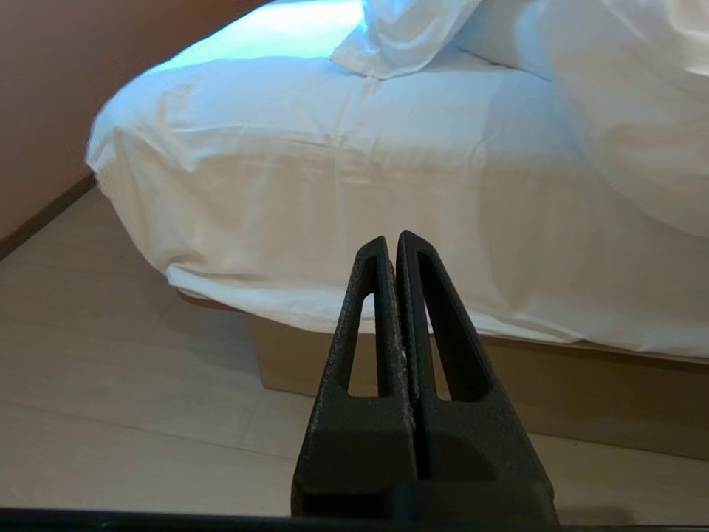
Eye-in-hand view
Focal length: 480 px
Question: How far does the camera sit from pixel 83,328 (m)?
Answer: Roughly 1.082 meters.

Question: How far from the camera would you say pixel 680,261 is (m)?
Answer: Its depth is about 0.514 meters.

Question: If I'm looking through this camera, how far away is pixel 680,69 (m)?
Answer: Close to 0.296 meters.

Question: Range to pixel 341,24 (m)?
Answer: It's roughly 0.839 meters from the lens.

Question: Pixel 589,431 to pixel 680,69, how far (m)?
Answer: Around 0.661 meters, point to point.

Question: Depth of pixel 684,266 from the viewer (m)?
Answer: It's 0.516 meters away.

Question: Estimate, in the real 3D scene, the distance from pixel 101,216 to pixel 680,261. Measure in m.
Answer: They're about 1.441 meters apart.

